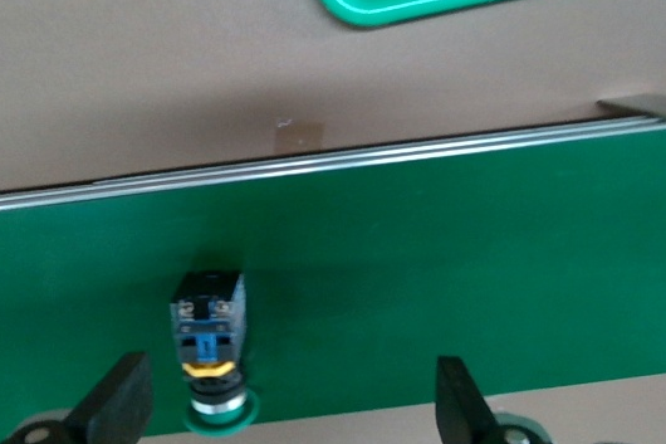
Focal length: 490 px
- the conveyor belt @ (427, 279) approach depth from the gripper tips: 3.7 inches
- the green-capped button @ (211, 347) distance (gripper tips): 3.1 inches
- the conveyor belt @ (427, 279) side-to-side offset relative to the gripper: right by 2.5 inches
